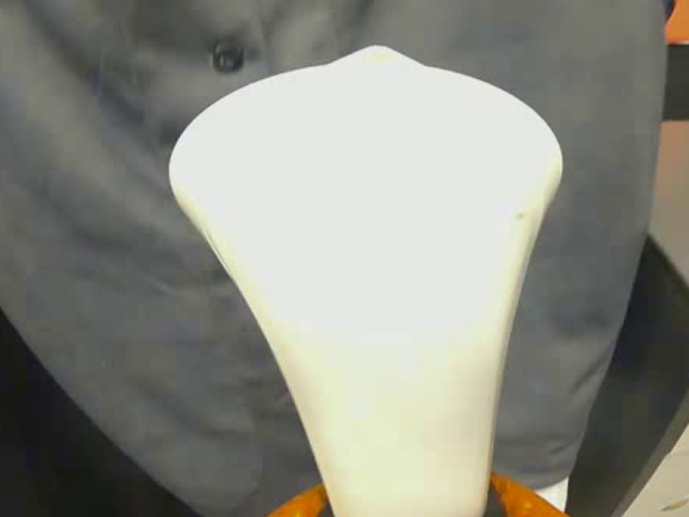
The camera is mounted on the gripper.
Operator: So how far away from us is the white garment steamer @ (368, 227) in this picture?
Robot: ~11.0 cm
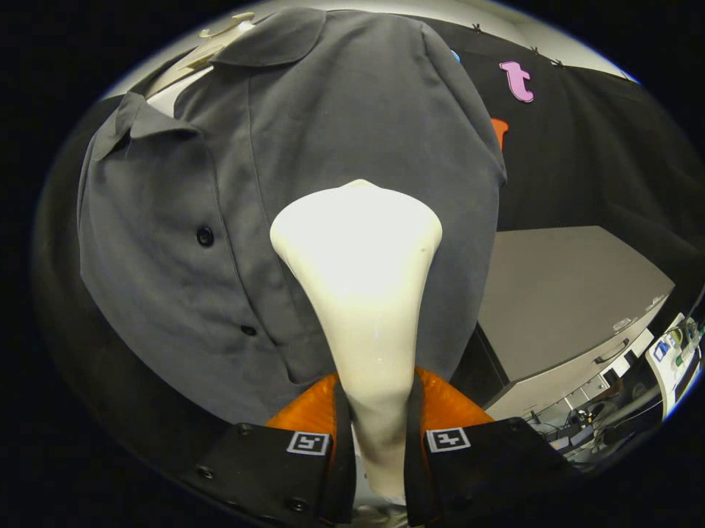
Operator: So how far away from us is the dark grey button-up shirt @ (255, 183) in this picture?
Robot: ~15.0 cm
